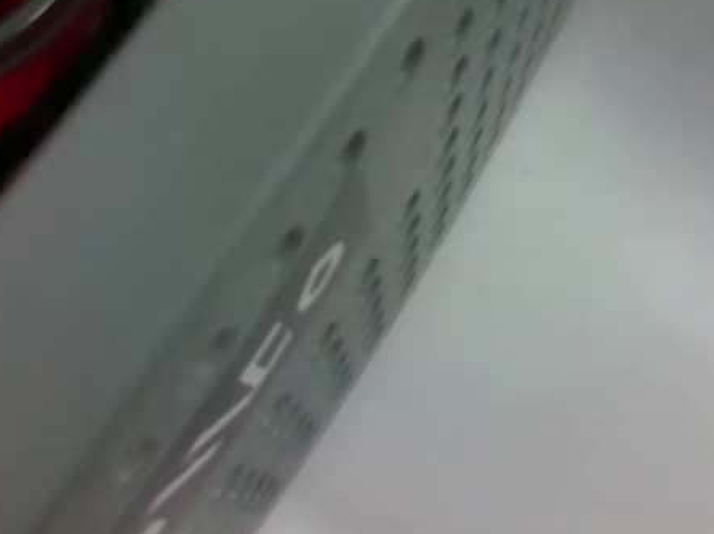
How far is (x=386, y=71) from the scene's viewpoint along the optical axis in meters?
0.08

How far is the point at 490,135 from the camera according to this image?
0.555ft

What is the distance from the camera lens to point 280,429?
0.441 feet

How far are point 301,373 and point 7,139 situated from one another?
5.6 centimetres

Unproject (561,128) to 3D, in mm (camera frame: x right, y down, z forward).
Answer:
(44, -30, 208)

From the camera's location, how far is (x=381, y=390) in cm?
19.7

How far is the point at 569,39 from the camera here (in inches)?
8.33

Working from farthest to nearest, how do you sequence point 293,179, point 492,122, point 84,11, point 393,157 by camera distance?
point 492,122 → point 84,11 → point 393,157 → point 293,179

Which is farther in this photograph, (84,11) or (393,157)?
(84,11)

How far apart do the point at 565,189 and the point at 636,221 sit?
1.6cm

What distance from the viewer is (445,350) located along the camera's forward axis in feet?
0.65

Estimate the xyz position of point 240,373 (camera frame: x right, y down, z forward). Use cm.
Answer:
(-1.1, 1.0, 9.2)

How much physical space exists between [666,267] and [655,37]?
5.2 cm

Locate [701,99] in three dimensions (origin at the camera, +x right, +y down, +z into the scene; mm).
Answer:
(74, -36, 207)

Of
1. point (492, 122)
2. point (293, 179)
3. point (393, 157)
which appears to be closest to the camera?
point (293, 179)

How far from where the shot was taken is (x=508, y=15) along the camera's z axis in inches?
4.77

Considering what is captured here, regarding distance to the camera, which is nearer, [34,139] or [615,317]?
[34,139]

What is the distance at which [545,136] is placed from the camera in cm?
20.7

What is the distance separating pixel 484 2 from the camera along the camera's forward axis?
0.333ft

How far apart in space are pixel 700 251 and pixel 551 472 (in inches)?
2.16

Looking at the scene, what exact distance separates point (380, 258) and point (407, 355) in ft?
0.24

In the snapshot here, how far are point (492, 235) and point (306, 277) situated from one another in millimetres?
115

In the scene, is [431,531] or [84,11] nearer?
[84,11]
